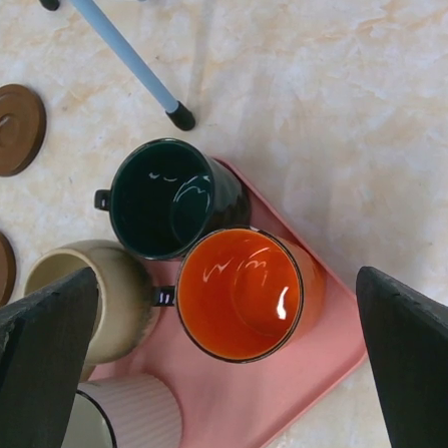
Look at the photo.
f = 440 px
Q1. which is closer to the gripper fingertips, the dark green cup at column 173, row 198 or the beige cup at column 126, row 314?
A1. the beige cup

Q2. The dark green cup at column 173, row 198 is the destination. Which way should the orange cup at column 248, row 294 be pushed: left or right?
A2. left

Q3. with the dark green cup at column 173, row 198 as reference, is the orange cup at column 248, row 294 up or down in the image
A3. down

